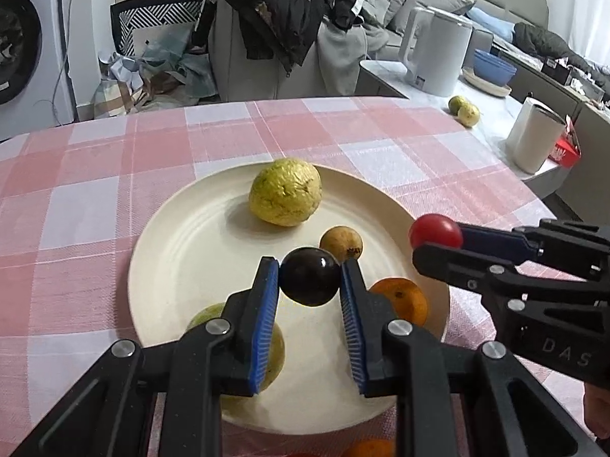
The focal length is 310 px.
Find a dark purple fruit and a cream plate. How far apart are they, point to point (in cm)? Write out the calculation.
Dark purple fruit: pixel (309, 284), depth ≈ 10.9 cm
Cream plate: pixel (175, 253), depth ≈ 17.9 cm
Gap in the image plane ≈ 8.3 cm
Depth gap = 17.9 − 10.9 = 7.0 cm
Distance = √(gap in the image plane² + depth gap²) = √(8.3² + 7.0²) = 10.9 cm
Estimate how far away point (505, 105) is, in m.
0.806
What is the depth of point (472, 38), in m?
1.127
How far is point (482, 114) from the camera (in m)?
0.695
